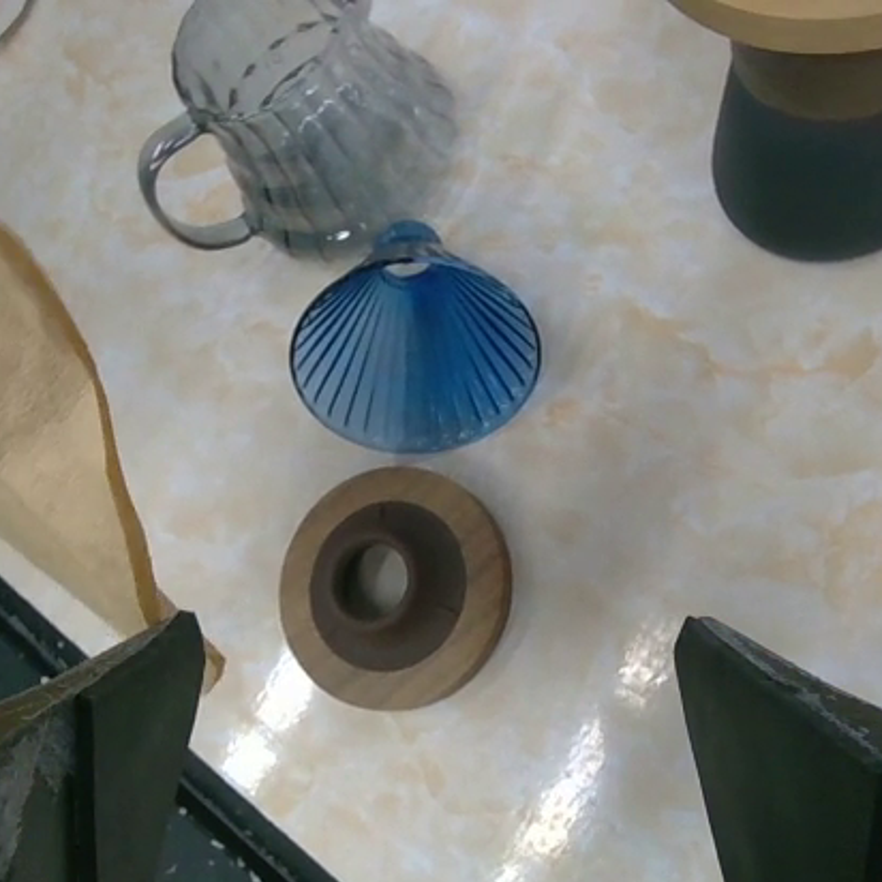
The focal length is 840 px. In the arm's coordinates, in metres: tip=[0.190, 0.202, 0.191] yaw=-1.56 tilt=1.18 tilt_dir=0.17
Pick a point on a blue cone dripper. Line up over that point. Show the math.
Blue cone dripper: at (414, 354)
Going straight down, the gripper lands at: (613, 701)
Offset right in the image ~ -0.071 m
Offset up in the image ~ 0.139 m
Image right, in the arm's axes = (cos(yaw), sin(yaw)) = (cos(-1.56), sin(-1.56)) = (0.011, -1.000)
Image up, in the arm's axes = (-sin(yaw), cos(yaw)) = (1.000, 0.011)
Move = offset right * image right + offset up * image up = -0.071 * (0.011, -1.000) + 0.139 * (1.000, 0.011) = (0.138, 0.073) m
New position = tip + move = (0.190, 0.202) + (0.138, 0.073) = (0.328, 0.275) m
Length of the move = sqrt(0.138**2 + 0.073**2) = 0.156 m
Lined up before moving (within 0.02 m)? 0.156 >= 0.02, so no
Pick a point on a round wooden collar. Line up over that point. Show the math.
Round wooden collar: at (401, 658)
Going straight down, the gripper lands at: (613, 701)
Offset right in the image ~ -0.080 m
Offset up in the image ~ 0.017 m
Image right, in the arm's axes = (cos(yaw), sin(yaw)) = (cos(-1.56), sin(-1.56)) = (0.011, -1.000)
Image up, in the arm's axes = (-sin(yaw), cos(yaw)) = (1.000, 0.011)
Move = offset right * image right + offset up * image up = -0.080 * (0.011, -1.000) + 0.017 * (1.000, 0.011) = (0.016, 0.080) m
New position = tip + move = (0.190, 0.202) + (0.016, 0.080) = (0.206, 0.282) m
Length of the move = sqrt(0.016**2 + 0.080**2) = 0.082 m
Lined up before moving (within 0.02 m)? 0.082 >= 0.02, so no
